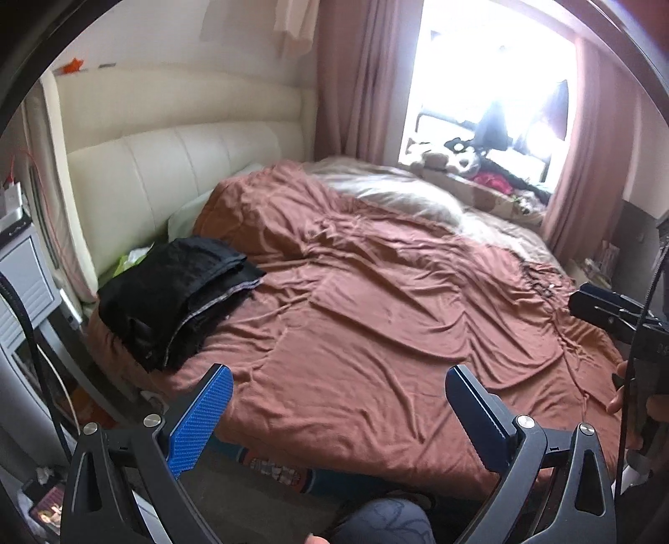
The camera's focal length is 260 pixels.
1. So how far away from us is the rumpled rust-brown duvet at (376, 318) in this picture? Round it.
23 inches
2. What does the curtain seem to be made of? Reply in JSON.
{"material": "fabric"}
3. i need the depth for the cream padded headboard at (184, 155)
Round it.
27 inches
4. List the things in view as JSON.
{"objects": ["bed", "headboard", "duvet", "black garment", "curtains", "window", "plush toy", "gripper jaws", "cables"]}
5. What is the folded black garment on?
The bed
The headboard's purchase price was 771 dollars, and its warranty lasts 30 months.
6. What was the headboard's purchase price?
The headboard's purchase price was 771 dollars.
